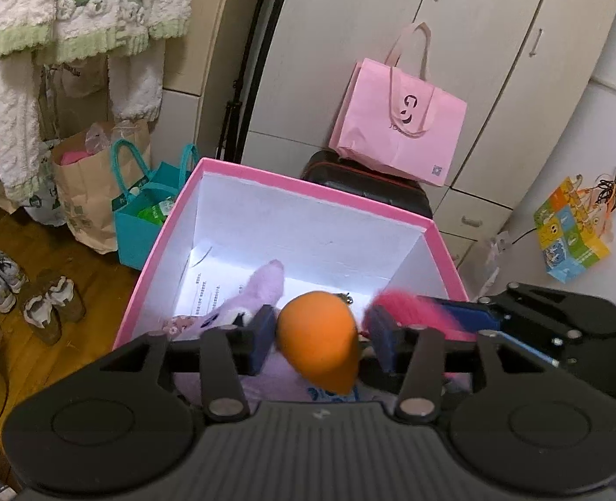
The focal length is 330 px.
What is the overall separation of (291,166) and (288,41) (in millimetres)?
385

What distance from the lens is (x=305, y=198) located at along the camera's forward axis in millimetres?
259

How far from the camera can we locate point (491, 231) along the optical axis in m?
1.190

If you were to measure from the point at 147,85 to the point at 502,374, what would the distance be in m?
1.059

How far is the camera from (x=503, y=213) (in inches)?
44.39

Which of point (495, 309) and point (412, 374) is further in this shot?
point (495, 309)

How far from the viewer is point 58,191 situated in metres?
0.714

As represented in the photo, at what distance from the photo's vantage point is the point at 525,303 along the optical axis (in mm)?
165

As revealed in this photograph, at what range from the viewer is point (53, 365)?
0.702 metres

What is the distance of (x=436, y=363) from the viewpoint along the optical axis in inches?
3.06

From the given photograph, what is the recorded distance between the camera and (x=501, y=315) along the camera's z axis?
0.162 metres

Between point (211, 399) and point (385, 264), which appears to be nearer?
point (211, 399)

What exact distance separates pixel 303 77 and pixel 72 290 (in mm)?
952

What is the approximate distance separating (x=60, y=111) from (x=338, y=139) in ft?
3.353

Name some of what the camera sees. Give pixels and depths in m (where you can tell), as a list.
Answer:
- pom-pom (404, 307)
- pink box (315, 188): 0.254 m
- orange soft ball (317, 340): 0.133 m
- black suitcase (367, 181): 0.822 m
- lilac plush toy (258, 289)
- pink shopping bag (399, 124): 0.767 m

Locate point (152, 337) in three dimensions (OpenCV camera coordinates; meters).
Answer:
(-0.049, 0.028, 0.091)

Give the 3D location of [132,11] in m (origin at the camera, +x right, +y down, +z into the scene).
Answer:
(-0.413, -0.542, 0.514)
